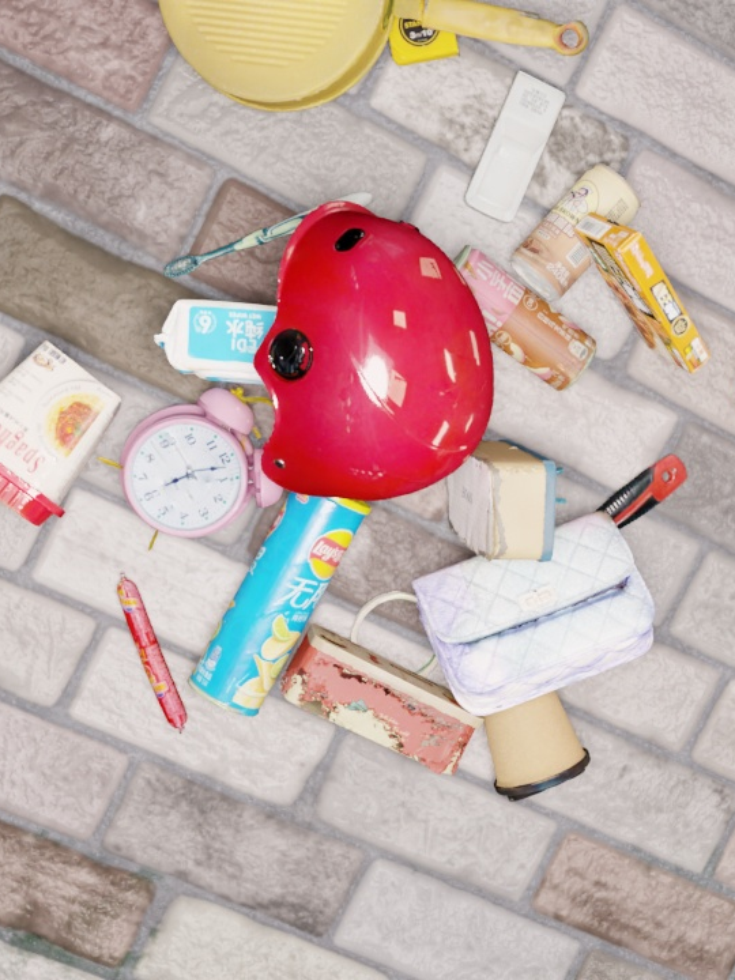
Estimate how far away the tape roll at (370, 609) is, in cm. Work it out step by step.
Opposite edges: (352, 621), (436, 662)
Physical size across the view ≈ 8.5 cm
Size in pixels = √((436 - 352)² + (662 - 621)²) = 93 px
Focal length ≈ 1250 px
Depth = focal length × physical size / size in pixels = 1250 × 8.5 / 93 = 114.2 cm
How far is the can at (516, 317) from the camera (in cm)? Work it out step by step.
Opposite edges: (454, 259), (589, 363)
Physical size across the view ≈ 15.1 cm
Size in pixels = √((589 - 454)² + (363 - 259)²) = 170 px
Depth = focal length × physical size / size in pixels = 1250 × 15.1 / 170 = 111.0 cm
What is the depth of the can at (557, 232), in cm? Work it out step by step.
Opposite edges: (624, 178), (525, 284)
Physical size across the view ≈ 12.8 cm
Size in pixels = √((624 - 525)² + (284 - 178)²) = 145 px
Depth = focal length × physical size / size in pixels = 1250 × 12.8 / 145 = 110.3 cm
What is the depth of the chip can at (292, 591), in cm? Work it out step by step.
Opposite edges: (334, 498), (223, 706)
Physical size across the view ≈ 20.7 cm
Size in pixels = √((334 - 223)² + (706 - 498)²) = 236 px
Depth = focal length × physical size / size in pixels = 1250 × 20.7 / 236 = 109.6 cm
